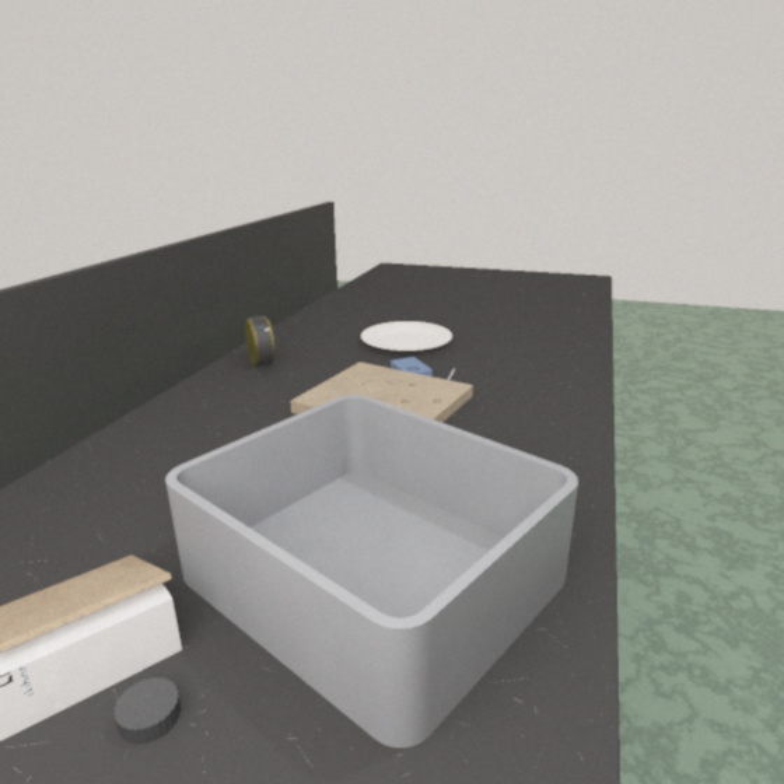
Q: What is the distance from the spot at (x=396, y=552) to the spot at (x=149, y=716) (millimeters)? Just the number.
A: 252
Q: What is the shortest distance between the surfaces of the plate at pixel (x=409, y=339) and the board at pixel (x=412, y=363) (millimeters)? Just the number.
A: 32
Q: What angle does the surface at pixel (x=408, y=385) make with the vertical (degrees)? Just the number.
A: 89
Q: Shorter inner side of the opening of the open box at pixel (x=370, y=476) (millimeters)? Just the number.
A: 232
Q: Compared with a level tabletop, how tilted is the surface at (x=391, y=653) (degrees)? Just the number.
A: 90
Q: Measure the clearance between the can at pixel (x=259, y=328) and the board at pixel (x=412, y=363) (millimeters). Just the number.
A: 200
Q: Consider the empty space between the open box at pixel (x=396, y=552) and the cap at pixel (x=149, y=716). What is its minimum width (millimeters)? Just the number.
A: 72
